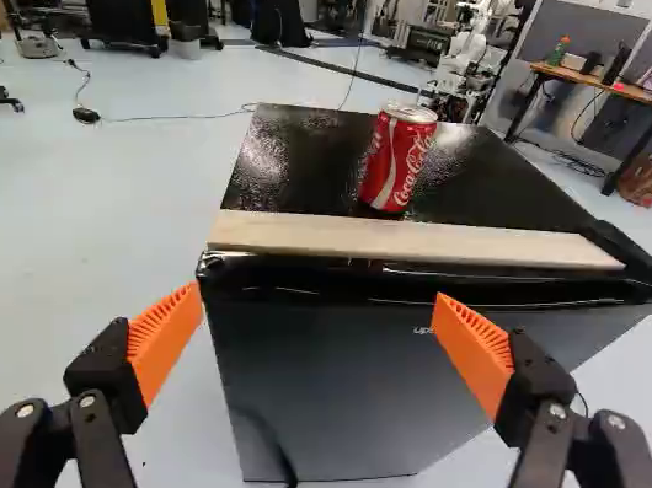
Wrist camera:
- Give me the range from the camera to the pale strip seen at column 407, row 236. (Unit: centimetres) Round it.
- 31 cm
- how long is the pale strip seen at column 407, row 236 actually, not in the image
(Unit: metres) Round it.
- 0.43 m
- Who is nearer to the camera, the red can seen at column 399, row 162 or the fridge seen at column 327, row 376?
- the red can
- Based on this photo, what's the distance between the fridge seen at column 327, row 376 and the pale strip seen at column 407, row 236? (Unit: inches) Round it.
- 8 in
